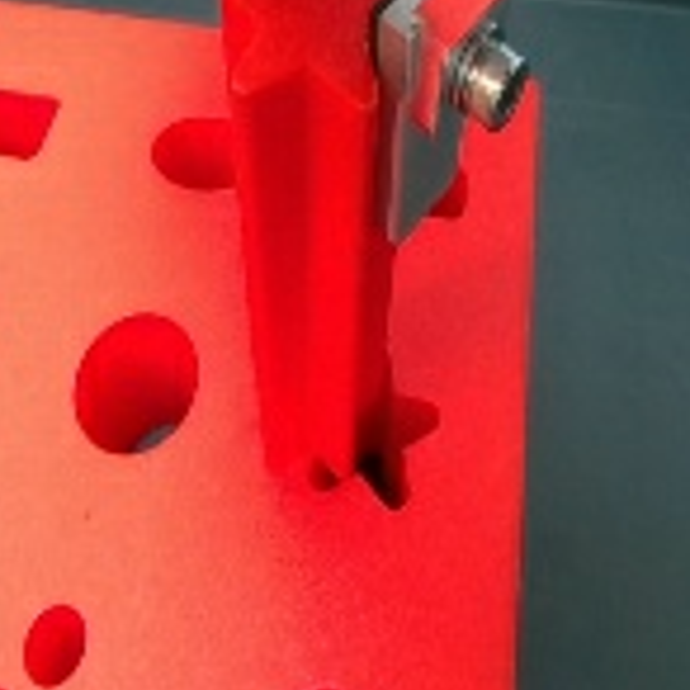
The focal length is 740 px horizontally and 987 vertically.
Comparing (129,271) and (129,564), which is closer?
(129,564)

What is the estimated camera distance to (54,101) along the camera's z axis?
10.18 inches

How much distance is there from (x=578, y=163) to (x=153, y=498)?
0.686ft

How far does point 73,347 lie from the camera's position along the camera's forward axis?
0.21 meters

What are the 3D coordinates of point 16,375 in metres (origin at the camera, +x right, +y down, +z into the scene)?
(-0.095, 0.007, 0.209)

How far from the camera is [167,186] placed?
0.24m

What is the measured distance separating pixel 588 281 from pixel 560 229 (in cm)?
2.1

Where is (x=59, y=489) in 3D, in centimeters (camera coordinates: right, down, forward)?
(-7.6, 2.9, 19.5)

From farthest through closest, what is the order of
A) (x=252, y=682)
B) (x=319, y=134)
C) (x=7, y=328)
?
(x=7, y=328), (x=252, y=682), (x=319, y=134)

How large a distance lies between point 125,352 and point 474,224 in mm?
112

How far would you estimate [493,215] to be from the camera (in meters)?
0.23

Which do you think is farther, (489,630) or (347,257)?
(489,630)

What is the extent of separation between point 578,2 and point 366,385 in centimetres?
25.0

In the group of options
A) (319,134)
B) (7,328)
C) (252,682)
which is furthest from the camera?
(7,328)

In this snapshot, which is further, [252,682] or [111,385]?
[111,385]

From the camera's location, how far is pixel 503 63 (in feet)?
0.35

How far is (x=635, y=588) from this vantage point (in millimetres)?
236

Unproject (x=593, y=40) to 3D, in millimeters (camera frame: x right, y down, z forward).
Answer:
(116, -107, 345)

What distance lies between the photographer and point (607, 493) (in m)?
0.25

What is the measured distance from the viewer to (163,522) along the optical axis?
0.19m

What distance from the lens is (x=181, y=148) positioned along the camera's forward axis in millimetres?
258

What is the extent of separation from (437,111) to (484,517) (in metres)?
0.10

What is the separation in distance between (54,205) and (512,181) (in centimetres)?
15.0
